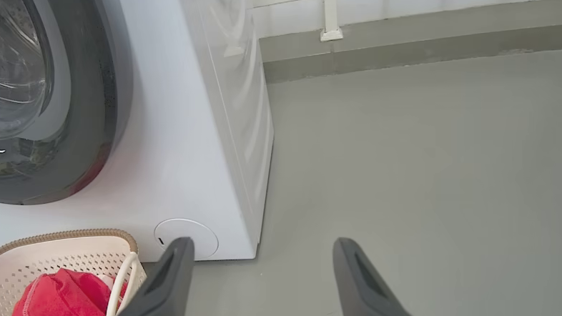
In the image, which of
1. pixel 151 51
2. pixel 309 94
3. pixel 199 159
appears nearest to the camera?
pixel 151 51

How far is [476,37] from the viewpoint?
107.3 centimetres

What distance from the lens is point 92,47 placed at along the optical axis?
1.045ft

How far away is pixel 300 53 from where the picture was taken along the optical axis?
1.120 metres

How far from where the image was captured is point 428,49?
43.09 inches

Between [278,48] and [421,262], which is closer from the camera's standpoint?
[421,262]

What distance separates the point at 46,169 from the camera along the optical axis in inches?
16.57

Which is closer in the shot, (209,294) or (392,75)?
(209,294)

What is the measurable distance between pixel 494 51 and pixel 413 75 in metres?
0.249

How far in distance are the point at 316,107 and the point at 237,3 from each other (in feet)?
1.552

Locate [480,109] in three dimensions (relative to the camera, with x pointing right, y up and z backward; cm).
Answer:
(47.0, 11.3, -87.3)

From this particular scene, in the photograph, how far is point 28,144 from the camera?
42.0cm

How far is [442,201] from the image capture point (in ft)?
2.098

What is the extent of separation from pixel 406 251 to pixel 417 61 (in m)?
0.740

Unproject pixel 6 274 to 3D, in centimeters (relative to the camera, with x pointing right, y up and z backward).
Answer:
(-44.8, -18.9, -51.0)

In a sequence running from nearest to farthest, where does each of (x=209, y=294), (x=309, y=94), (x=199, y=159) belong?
(x=199, y=159), (x=209, y=294), (x=309, y=94)

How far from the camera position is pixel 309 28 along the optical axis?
3.992ft

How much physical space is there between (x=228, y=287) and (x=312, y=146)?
1.357 ft

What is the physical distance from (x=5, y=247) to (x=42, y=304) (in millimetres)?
185

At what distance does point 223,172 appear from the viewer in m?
0.455

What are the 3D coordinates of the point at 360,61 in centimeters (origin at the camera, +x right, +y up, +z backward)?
(23.7, 28.9, -111.6)

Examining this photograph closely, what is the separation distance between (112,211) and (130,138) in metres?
0.148

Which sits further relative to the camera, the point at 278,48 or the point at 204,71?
the point at 278,48
